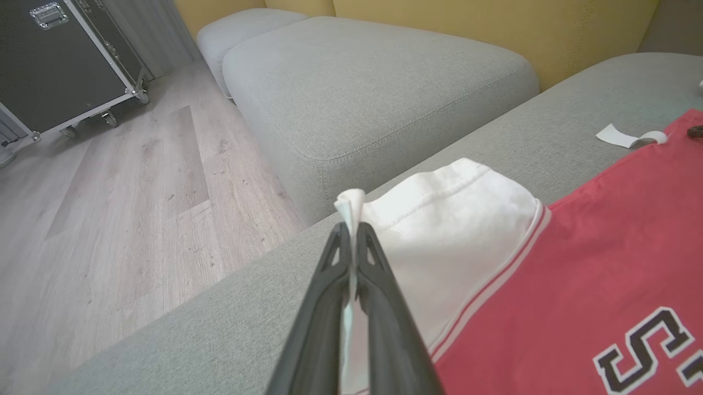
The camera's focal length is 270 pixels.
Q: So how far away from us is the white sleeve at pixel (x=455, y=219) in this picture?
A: approx. 0.131 m
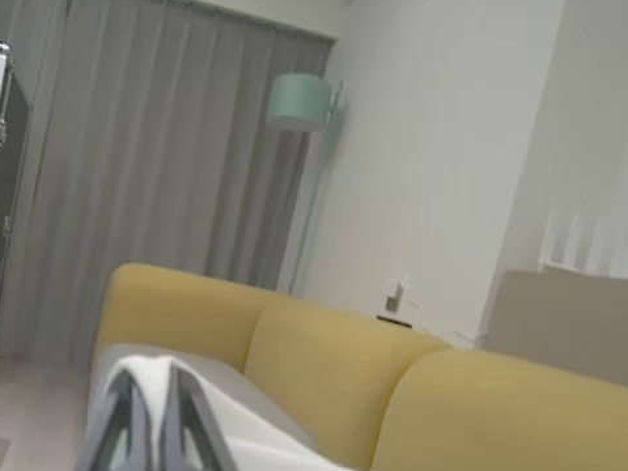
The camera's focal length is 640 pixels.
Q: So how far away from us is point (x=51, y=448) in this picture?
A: approx. 1.952 m
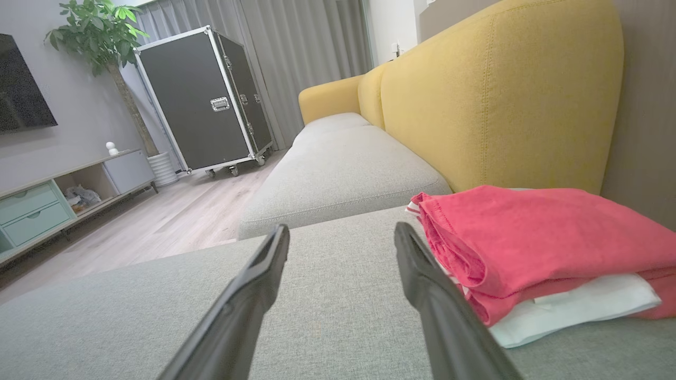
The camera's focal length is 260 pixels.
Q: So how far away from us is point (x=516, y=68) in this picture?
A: approx. 0.464 m
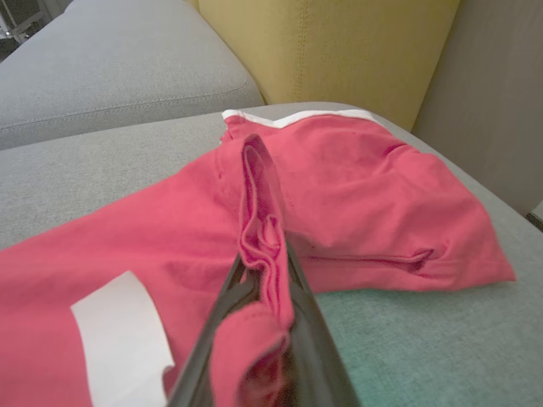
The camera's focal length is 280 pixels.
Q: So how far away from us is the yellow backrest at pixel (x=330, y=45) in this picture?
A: approx. 0.448 m
